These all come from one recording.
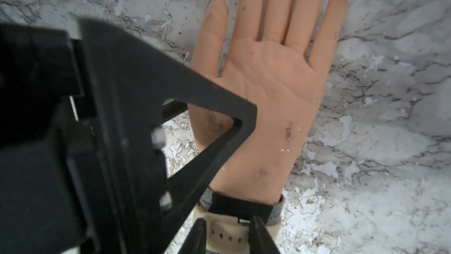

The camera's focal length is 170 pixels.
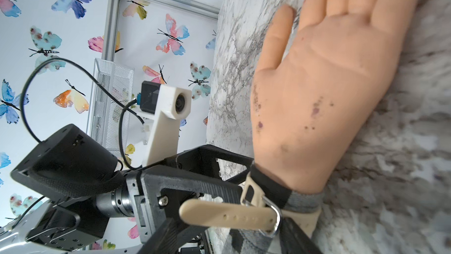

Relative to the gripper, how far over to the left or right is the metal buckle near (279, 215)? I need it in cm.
Right 3.0cm
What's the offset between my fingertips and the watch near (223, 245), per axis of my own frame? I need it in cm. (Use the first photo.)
Left 0.0cm, then down 0.8cm, then back 0.4cm
